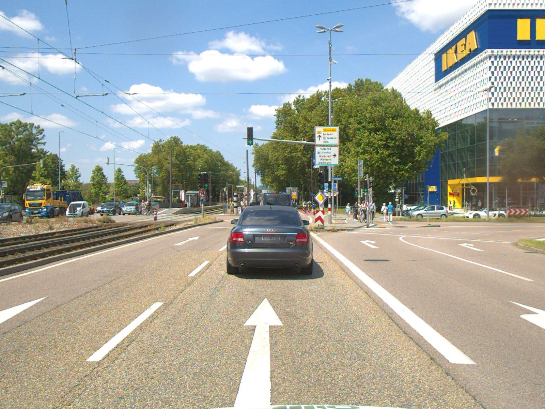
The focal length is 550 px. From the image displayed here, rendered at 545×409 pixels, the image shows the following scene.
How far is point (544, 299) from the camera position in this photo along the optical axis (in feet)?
29.3

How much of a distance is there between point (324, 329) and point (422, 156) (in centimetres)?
7125

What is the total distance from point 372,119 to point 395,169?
24.7 ft

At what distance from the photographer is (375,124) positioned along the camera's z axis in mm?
76058

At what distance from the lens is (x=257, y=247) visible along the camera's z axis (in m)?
10.7

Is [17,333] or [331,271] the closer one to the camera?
[17,333]

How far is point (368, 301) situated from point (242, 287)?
97.0 inches

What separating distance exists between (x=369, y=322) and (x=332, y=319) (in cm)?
48

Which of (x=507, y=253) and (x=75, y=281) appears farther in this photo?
(x=507, y=253)

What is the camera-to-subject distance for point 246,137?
36.2m

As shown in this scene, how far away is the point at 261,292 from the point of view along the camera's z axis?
9.30 metres

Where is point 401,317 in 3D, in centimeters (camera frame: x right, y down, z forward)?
(174, 145, 741)

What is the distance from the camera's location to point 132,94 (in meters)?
21.4

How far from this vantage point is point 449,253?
17164 millimetres

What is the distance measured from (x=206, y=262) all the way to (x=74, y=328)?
22.6 ft

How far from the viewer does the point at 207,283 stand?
411 inches

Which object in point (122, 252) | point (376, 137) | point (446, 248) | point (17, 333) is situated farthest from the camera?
point (376, 137)

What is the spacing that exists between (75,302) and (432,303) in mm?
5452

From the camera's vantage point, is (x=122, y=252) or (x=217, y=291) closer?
(x=217, y=291)

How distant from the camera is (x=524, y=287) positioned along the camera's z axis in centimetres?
1001

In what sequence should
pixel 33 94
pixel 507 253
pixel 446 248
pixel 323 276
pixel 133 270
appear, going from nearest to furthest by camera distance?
pixel 323 276 < pixel 133 270 < pixel 507 253 < pixel 446 248 < pixel 33 94

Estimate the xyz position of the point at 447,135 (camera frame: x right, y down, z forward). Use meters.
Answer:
(25.27, -9.42, 78.62)

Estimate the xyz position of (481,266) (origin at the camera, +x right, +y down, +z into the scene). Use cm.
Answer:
(513, 146, 1337)
